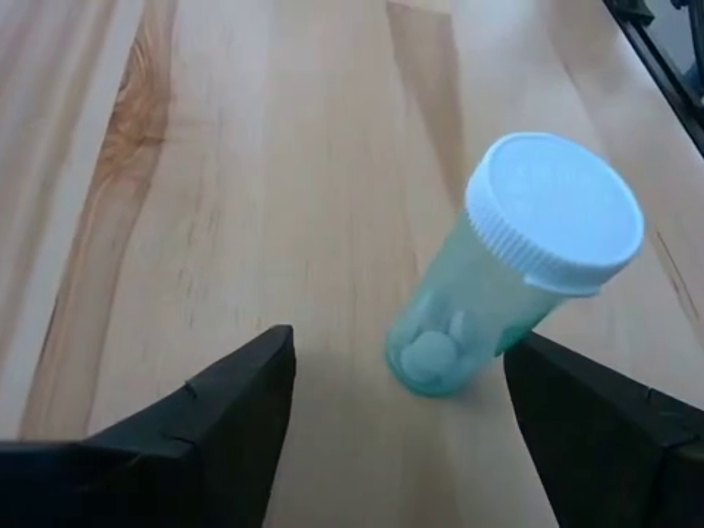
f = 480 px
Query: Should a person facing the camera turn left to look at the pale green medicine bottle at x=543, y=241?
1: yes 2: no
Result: 1
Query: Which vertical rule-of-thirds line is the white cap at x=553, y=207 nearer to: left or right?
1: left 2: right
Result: 2
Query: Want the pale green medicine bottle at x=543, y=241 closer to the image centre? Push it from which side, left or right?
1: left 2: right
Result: 2
